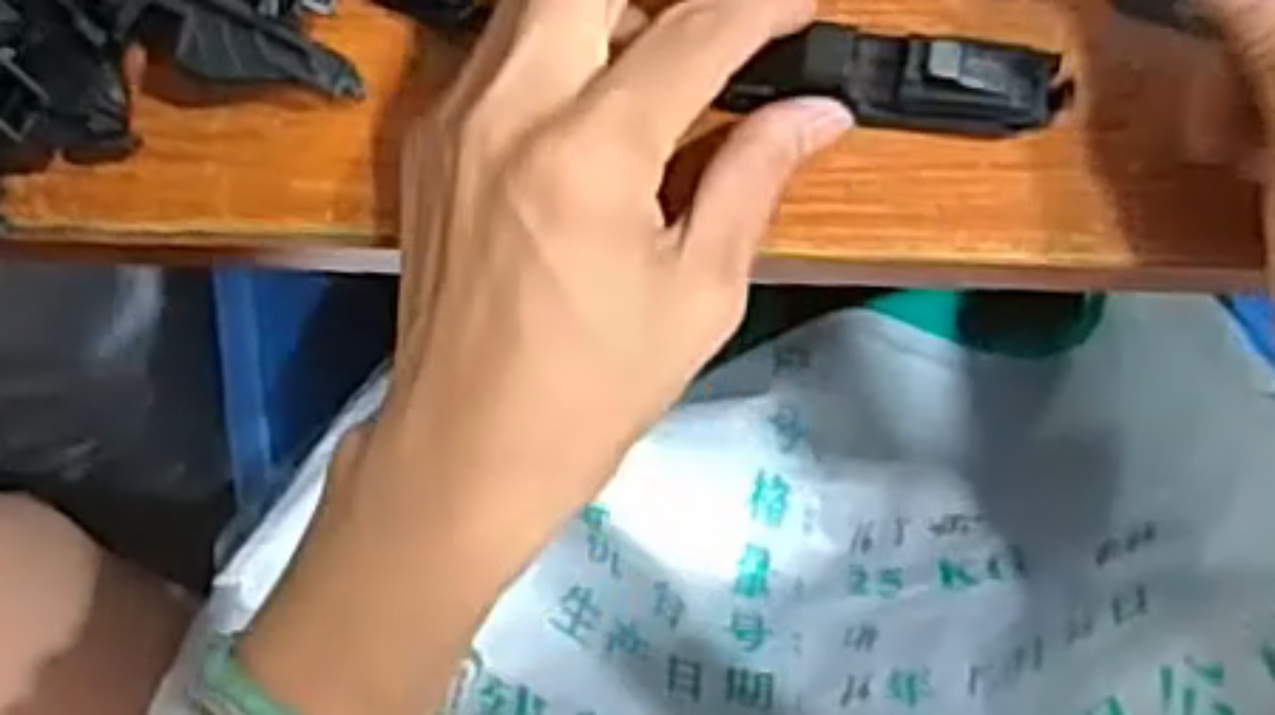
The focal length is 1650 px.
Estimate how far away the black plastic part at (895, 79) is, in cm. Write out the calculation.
Edges: (744, 66), (1067, 102)
True span ≈ 6.8 cm
Apparent span = √((1067 − 744)² + (102 − 66)²) = 325 px
Distance = focal length × true span ÷ apparent span = 1650 × 6.8 ÷ 325 = 34.5 cm
